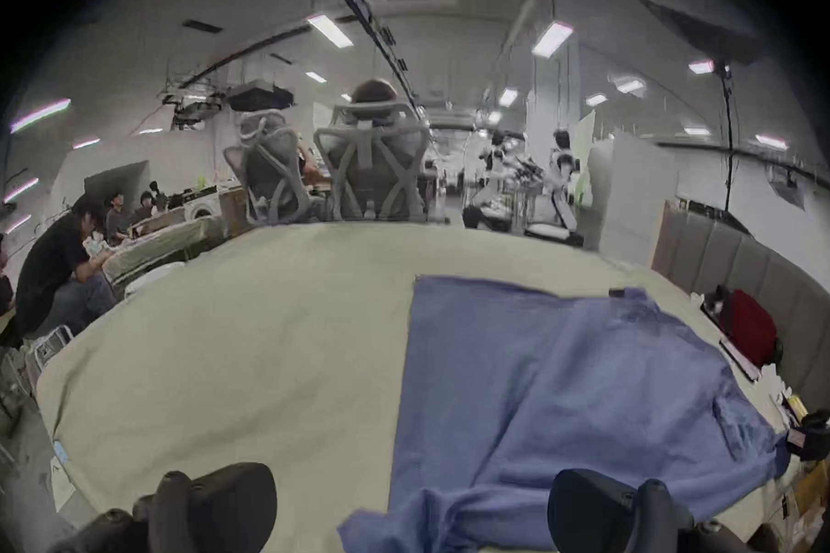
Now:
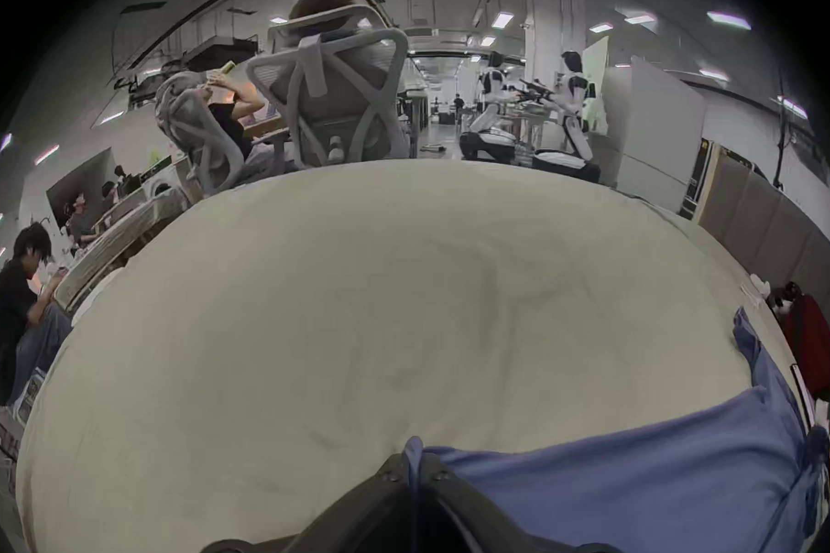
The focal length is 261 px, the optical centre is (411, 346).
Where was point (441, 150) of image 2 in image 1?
[447, 221]
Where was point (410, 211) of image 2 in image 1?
[428, 251]
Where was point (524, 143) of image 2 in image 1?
[519, 216]
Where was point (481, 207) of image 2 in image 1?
[468, 252]
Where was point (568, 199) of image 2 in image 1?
[527, 251]
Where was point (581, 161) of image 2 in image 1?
[567, 231]
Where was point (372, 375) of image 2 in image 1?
[418, 293]
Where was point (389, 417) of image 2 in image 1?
[426, 301]
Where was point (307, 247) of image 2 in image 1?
[374, 259]
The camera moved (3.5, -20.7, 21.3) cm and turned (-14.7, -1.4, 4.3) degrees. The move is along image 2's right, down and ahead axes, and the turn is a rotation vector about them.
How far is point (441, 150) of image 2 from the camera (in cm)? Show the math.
Same point in image 1: (447, 221)
Lens distortion: too large to triangulate
Estimated depth: about 307.7 cm
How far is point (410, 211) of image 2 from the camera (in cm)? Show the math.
Same point in image 1: (428, 251)
Lens distortion: too large to triangulate
Estimated depth: about 33.9 cm
